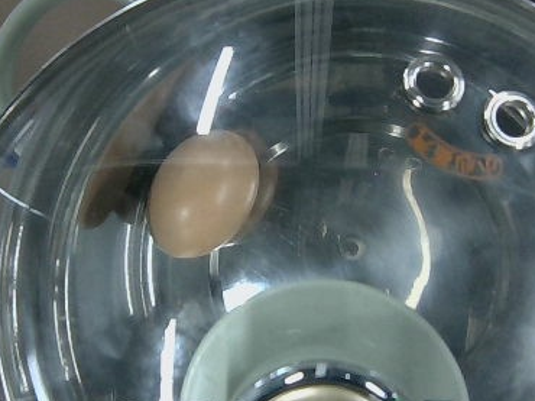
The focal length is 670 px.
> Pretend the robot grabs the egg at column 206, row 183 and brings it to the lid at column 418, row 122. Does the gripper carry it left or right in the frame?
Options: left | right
right
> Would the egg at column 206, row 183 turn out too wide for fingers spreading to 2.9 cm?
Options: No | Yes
Yes
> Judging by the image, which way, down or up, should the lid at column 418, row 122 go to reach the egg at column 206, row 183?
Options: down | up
down
